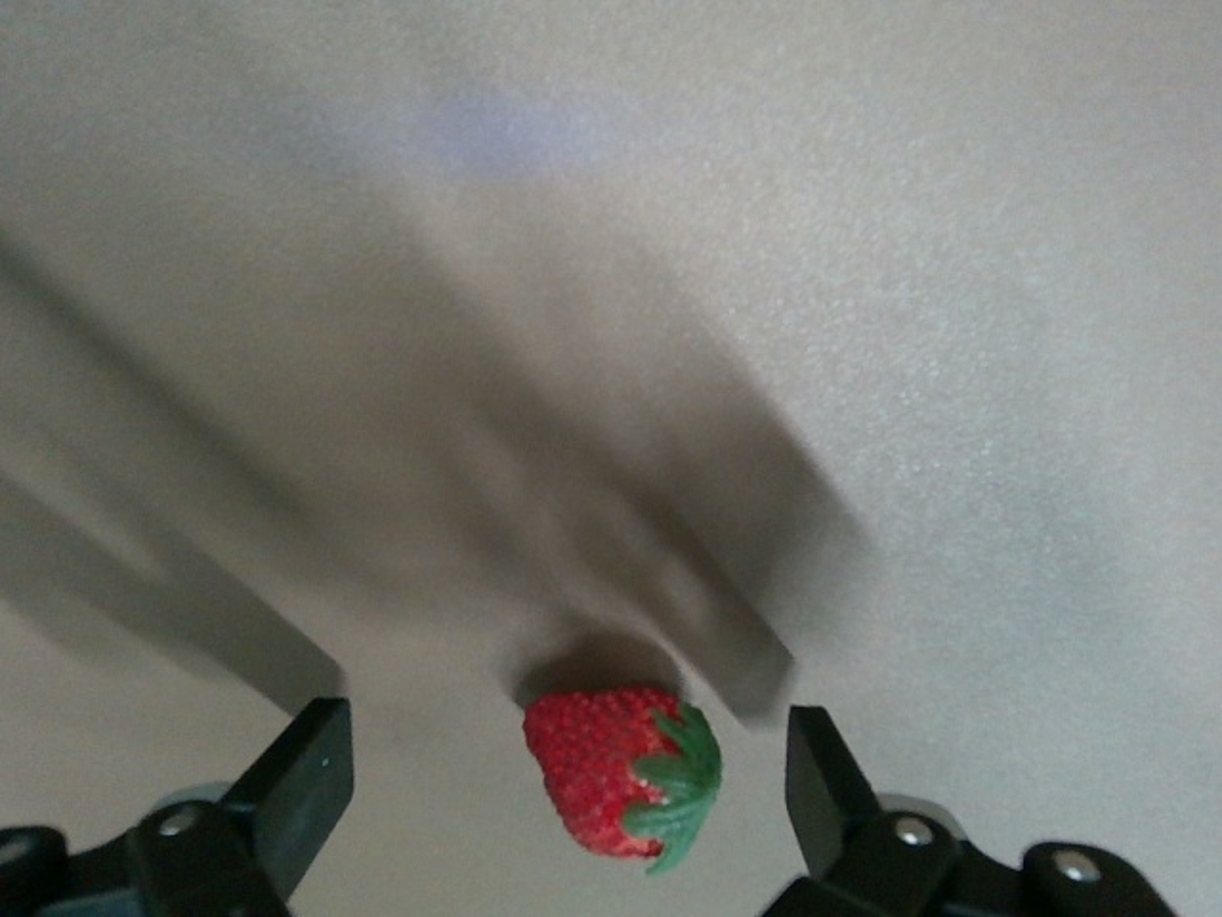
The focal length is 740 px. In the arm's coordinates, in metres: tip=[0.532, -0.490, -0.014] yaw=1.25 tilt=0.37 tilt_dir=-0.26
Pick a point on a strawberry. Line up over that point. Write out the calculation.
Strawberry: at (631, 755)
Spot straight below the gripper: (570, 746)
Error right in the image ≈ 0.013 m
Error up in the image ≈ 0.019 m
Image right, in the arm's axes = (cos(yaw), sin(yaw)) = (cos(1.25), sin(1.25)) = (0.315, 0.949)
Image up, in the arm's axes = (-sin(yaw), cos(yaw)) = (-0.949, 0.315)
Move = error right * image right + error up * image up = 0.013 * (0.315, 0.949) + 0.019 * (-0.949, 0.315) = (-0.014, 0.018) m
Goal = tip + move = (0.532, -0.490) + (-0.014, 0.018) = (0.518, -0.472) m
Distance to move = sqrt((-0.014)^2 + 0.018^2) = 0.023 m
Lined up before moving (within 0.02 m)? 0.023 >= 0.02, so no
